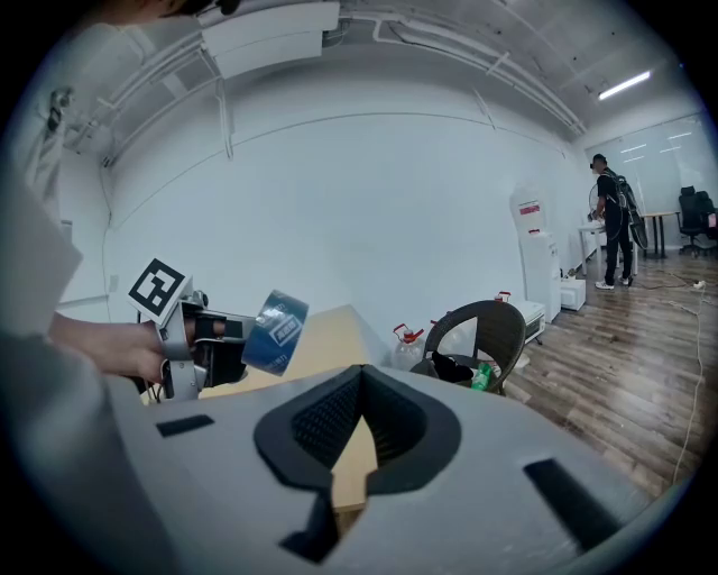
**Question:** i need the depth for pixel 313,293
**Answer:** Pixel 313,293 sits about 1061 mm away.

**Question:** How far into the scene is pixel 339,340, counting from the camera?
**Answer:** About 582 mm.

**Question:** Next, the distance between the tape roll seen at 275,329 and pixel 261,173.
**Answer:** They're about 1298 mm apart.

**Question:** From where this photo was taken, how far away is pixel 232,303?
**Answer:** Pixel 232,303 sits about 989 mm away.

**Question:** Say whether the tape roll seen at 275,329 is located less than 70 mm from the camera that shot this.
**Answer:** Nope

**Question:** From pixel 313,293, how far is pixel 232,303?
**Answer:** ~580 mm

